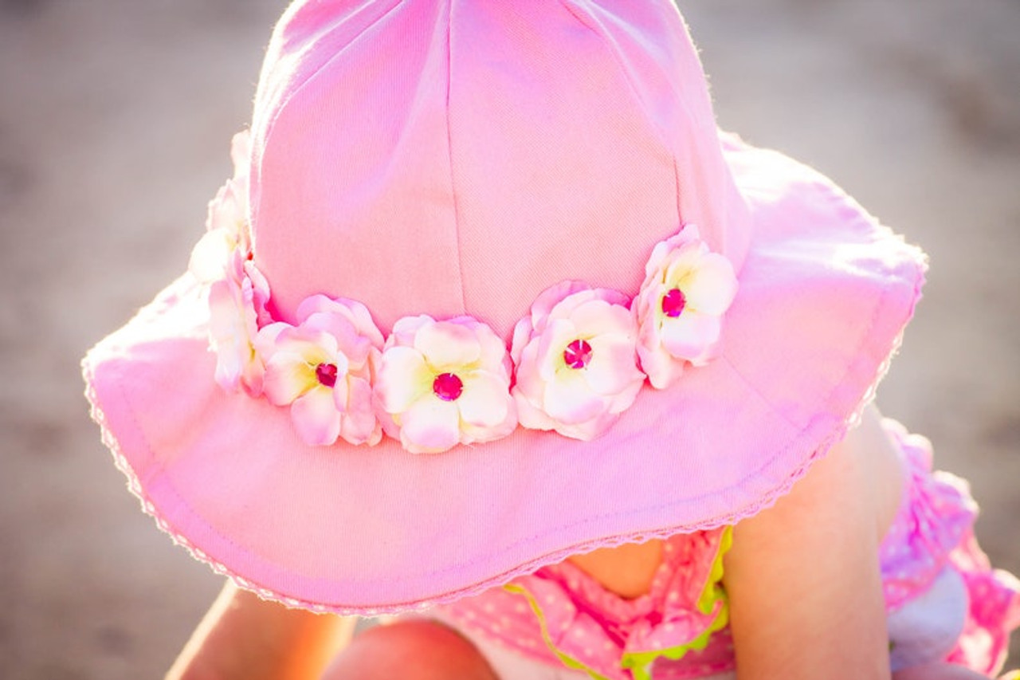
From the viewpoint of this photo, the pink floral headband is 0.573 m away.
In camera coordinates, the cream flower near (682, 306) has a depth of 0.590 m.
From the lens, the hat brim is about 0.588 m away.
